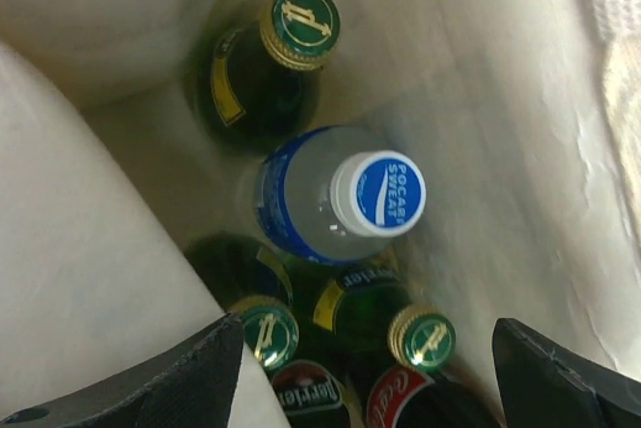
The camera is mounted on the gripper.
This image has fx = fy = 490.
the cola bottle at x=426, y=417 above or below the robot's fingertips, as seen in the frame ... Below.
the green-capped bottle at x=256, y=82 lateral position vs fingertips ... 5.1 cm to the left.
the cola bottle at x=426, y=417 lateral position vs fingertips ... 2.5 cm to the right.
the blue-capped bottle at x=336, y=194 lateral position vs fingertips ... 1.3 cm to the left.
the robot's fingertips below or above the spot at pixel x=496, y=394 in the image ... Above.
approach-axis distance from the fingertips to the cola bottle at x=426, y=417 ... 1.7 cm.
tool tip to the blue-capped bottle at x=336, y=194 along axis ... 5.3 cm.
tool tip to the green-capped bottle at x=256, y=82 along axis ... 11.8 cm.
